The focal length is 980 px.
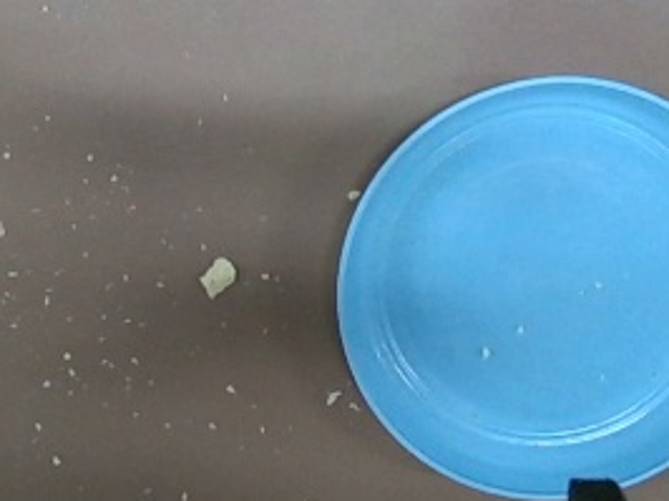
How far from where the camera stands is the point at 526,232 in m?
0.45

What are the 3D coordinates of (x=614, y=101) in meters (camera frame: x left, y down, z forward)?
(-0.125, -0.066, 0.429)

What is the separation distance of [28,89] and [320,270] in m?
0.16

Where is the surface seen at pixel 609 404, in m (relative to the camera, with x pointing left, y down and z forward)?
(-0.131, 0.072, 0.474)

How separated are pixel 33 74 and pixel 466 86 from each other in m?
0.20

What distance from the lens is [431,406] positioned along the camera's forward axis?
0.47 meters

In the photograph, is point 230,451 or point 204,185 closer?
point 204,185

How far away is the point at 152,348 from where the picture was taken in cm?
47.8

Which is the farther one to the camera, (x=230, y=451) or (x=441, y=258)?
(x=230, y=451)

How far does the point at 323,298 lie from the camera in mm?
471

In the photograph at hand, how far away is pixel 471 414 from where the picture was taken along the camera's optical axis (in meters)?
0.48

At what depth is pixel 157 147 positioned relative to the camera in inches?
17.81

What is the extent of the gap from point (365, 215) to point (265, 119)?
0.211 ft

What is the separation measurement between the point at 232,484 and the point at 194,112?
185 mm

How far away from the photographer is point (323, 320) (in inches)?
18.65

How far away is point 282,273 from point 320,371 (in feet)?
0.17

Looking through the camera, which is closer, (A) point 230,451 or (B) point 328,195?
(B) point 328,195

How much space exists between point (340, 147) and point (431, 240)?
6.0cm

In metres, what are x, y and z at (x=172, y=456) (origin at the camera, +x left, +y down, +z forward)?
(0.079, 0.099, 0.492)

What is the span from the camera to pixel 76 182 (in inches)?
17.98

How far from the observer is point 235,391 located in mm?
483
